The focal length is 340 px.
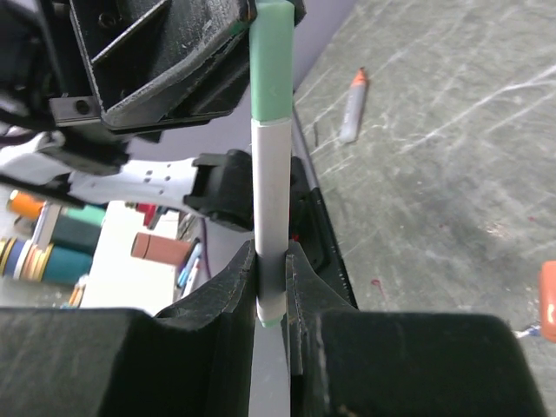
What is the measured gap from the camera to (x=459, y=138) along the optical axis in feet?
0.972

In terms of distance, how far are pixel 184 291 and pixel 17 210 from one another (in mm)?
2343

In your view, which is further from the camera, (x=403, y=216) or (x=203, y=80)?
(x=403, y=216)

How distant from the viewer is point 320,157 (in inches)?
18.99

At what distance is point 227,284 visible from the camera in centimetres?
9.4

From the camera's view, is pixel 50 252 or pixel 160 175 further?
pixel 50 252

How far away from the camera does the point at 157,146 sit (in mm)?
684

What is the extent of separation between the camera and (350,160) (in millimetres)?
420

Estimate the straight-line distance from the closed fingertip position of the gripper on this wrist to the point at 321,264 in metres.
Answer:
0.253

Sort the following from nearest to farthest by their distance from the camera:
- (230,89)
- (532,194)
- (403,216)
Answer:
(230,89)
(532,194)
(403,216)

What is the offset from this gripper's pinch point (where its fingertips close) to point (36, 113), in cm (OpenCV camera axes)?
(-14.3, -7.4, 5.2)

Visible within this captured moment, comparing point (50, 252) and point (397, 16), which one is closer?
point (397, 16)

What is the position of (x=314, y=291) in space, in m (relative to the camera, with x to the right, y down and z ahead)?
(0.008, 0.022, 0.088)

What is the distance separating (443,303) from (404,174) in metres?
0.131

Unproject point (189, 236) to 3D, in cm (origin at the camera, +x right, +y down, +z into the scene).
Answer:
(-25.6, 8.1, 92.1)

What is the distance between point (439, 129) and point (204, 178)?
252mm

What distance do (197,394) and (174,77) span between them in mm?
89

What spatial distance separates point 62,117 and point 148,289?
2.410 metres

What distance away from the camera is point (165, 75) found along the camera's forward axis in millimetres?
107

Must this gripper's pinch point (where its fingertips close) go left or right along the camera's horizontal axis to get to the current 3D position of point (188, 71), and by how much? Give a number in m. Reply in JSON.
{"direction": "left", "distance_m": 0.024}

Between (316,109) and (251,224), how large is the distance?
23.5 centimetres

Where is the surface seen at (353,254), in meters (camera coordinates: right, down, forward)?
(0.074, 0.052, 0.368)

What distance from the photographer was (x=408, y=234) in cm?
31.3

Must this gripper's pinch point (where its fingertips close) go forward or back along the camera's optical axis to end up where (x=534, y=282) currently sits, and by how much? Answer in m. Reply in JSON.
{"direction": "forward", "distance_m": 0.067}

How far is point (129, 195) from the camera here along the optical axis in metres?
0.420

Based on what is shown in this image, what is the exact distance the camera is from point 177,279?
84.9cm

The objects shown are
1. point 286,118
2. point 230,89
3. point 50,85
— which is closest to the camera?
point 286,118
